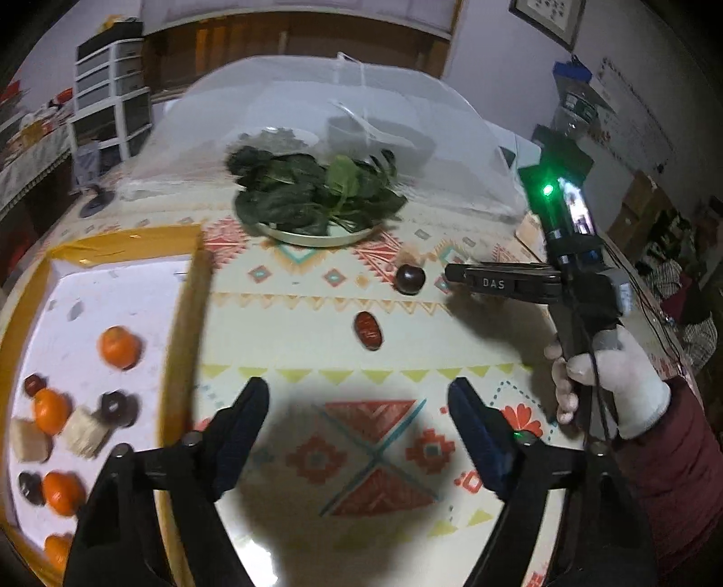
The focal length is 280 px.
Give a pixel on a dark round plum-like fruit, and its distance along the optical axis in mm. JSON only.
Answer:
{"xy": [410, 279], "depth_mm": 253}

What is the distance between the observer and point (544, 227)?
0.157 metres

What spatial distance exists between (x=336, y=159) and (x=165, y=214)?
0.773ft

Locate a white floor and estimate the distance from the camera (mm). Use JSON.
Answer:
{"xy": [136, 289], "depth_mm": 205}

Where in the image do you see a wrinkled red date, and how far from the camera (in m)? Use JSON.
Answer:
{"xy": [368, 331], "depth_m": 0.209}

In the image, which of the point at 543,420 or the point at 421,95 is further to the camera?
the point at 421,95

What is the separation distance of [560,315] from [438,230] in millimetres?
232

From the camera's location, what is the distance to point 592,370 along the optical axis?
141mm

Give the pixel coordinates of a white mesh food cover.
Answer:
(316, 113)

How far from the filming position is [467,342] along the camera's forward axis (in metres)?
0.241

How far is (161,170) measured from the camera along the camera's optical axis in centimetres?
32.6

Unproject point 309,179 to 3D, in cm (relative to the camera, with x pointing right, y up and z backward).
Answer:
(-5.0, 12.9, -26.0)

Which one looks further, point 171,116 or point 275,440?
point 171,116

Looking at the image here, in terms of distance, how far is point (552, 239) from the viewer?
6.01 inches

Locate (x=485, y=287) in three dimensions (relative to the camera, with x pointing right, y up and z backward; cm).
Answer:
(9.6, 1.4, -19.5)

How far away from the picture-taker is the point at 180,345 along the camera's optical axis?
15.7 cm

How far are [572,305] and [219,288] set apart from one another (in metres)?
0.281

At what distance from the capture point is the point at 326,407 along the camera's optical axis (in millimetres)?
181

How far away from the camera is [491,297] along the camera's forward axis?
28.8 centimetres

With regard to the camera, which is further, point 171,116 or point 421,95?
point 421,95

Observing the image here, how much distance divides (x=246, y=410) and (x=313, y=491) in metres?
0.097
